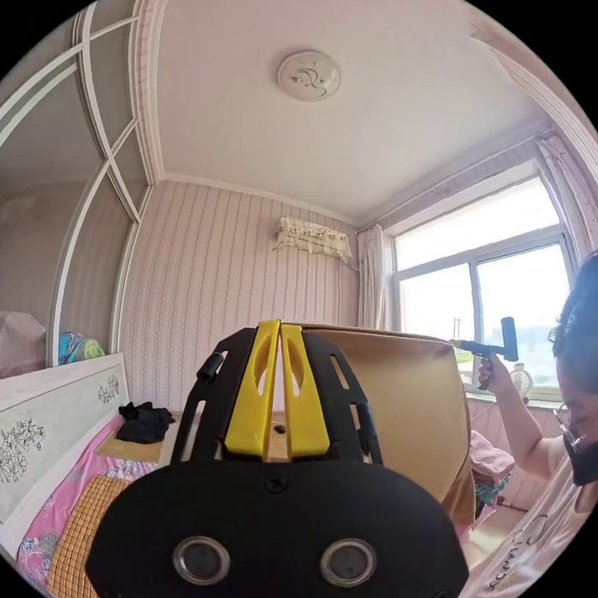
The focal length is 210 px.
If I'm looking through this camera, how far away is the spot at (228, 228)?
2.02 m
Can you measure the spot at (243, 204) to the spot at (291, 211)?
0.58 m
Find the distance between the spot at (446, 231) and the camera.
1.99 m
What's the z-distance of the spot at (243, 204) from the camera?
2.16 m
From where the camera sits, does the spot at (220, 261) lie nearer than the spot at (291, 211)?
yes
